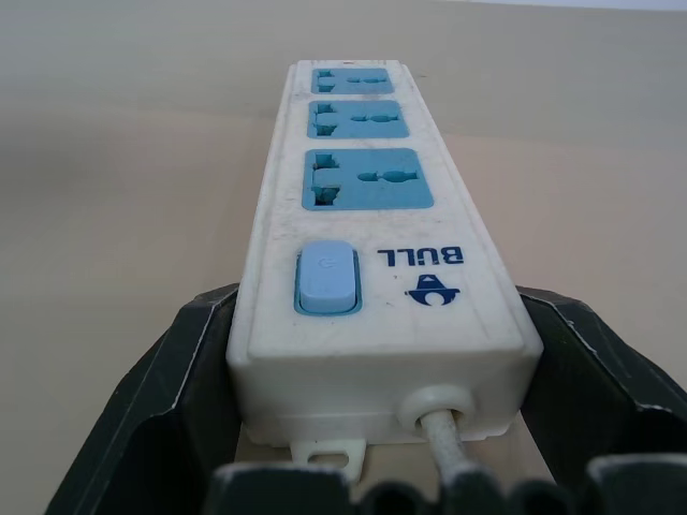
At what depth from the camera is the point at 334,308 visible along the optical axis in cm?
7.6

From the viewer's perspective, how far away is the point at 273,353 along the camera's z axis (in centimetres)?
6.9

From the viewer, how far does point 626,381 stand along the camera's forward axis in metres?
0.060

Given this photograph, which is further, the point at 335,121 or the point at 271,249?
the point at 335,121

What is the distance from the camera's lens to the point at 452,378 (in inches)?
2.92

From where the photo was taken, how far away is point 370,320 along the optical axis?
75mm

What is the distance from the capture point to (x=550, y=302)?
7.5 cm

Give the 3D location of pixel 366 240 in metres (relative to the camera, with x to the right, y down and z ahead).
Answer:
(0.006, -0.004, 0.091)

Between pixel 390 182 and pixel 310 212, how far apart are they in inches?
0.94

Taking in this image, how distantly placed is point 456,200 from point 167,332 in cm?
7.2

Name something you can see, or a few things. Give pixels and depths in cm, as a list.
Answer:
- blue switch [324,277]: 7.9 cm

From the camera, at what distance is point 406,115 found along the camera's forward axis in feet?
0.472

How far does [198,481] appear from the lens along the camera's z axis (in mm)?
63

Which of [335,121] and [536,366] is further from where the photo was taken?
[335,121]

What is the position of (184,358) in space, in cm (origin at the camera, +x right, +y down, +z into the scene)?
(-2.3, 1.5, 6.4)

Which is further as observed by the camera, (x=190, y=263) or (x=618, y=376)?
(x=190, y=263)

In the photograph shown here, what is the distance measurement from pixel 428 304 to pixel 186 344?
4.2cm
